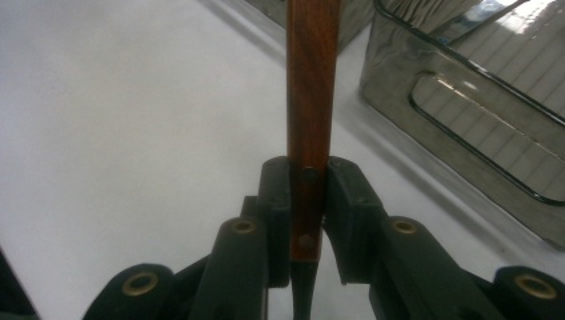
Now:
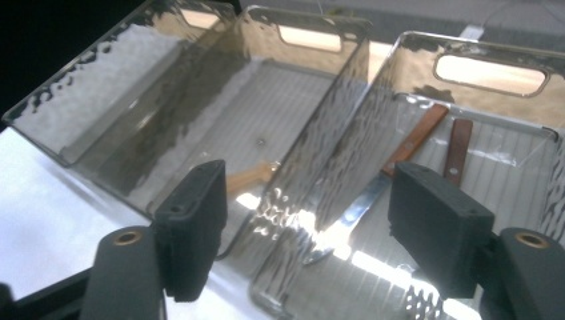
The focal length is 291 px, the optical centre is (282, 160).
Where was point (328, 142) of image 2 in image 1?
out of view
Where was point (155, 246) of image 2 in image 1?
on the gripper
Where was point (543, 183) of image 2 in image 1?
out of view
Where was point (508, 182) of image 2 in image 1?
out of view
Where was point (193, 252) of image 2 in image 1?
on the gripper
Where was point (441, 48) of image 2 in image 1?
out of view
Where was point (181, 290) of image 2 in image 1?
on the gripper
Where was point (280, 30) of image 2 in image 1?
out of view
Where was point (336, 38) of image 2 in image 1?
out of view
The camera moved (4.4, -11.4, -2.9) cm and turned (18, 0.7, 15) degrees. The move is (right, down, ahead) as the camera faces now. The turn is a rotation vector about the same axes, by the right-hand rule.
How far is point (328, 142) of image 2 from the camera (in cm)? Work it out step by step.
Match in image 1: out of view, so can't triangulate
Estimated depth ≈ 28.8 cm
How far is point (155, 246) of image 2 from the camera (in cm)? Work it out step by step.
Match in image 1: it moves with the camera, so can't triangulate
Estimated depth ≈ 6.3 cm
